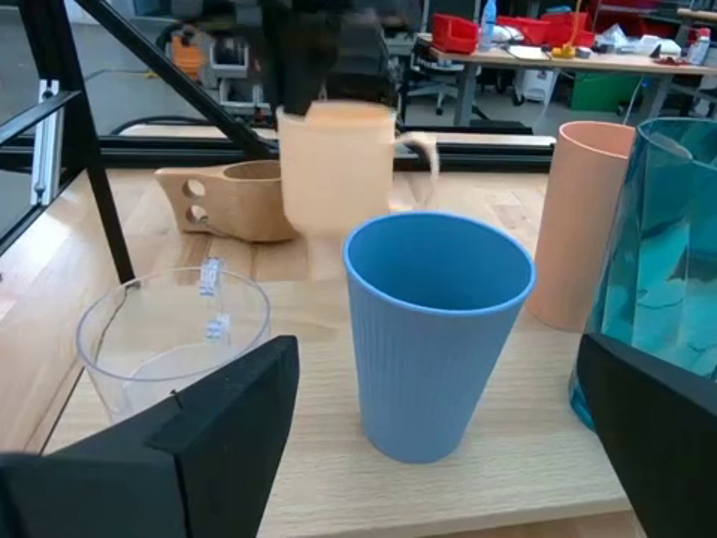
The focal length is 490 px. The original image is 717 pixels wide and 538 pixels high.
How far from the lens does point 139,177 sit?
630mm

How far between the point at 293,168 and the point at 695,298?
265 mm

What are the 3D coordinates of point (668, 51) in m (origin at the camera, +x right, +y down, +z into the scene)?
(1.664, -1.167, 2.466)

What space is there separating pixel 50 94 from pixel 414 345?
60.0 centimetres

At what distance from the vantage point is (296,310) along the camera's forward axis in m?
0.342

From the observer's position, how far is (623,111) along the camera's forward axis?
11.574 ft

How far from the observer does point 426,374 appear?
0.641 feet

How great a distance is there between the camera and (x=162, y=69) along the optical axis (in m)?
0.593

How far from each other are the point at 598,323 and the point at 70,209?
1.785 ft

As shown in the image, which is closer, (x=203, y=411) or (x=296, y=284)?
(x=203, y=411)

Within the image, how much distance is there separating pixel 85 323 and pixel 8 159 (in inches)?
22.49

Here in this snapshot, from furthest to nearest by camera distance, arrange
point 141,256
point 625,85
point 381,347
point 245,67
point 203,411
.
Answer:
point 625,85 > point 245,67 > point 141,256 > point 381,347 > point 203,411

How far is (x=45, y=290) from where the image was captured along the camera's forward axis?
42.4 centimetres

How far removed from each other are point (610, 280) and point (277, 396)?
0.628 ft

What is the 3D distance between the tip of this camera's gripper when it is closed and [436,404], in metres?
0.109

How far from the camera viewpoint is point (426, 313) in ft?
0.569

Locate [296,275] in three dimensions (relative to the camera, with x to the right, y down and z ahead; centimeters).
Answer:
(-5.7, 0.6, 45.6)

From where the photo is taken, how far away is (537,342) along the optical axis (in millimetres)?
321

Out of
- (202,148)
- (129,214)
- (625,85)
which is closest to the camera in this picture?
(129,214)

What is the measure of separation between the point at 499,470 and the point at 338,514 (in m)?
0.083

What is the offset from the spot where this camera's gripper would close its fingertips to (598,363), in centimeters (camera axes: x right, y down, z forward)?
(3.0, 0.0, -1.4)

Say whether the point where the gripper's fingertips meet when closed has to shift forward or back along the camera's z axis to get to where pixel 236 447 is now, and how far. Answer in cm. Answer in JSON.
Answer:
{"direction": "back", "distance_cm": 3.2}

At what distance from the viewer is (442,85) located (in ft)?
11.460

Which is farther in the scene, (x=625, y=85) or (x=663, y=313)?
(x=625, y=85)

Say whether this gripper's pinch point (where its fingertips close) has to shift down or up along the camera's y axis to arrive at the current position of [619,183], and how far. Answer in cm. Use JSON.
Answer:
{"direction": "up", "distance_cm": 6.9}

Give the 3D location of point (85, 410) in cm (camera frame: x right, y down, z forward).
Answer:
(-14.3, 7.5, 26.3)
